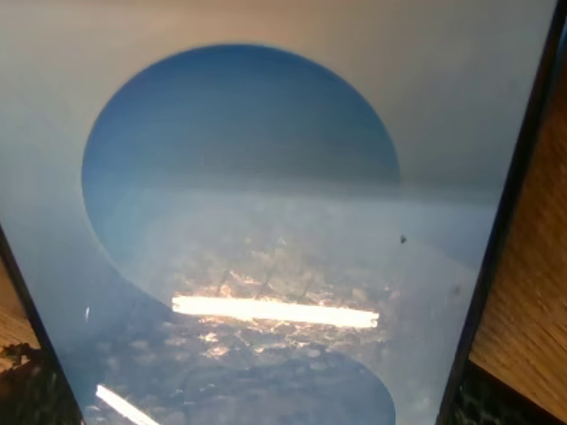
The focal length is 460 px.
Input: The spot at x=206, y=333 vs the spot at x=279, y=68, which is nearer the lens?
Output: the spot at x=279, y=68
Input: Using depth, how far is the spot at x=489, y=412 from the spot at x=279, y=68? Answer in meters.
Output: 0.068 metres
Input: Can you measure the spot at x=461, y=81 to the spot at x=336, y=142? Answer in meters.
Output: 0.017 metres
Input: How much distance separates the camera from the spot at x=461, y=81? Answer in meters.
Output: 0.058 metres
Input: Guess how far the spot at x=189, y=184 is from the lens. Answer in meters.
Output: 0.064 metres
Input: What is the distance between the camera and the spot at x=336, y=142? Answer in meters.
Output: 0.061 metres
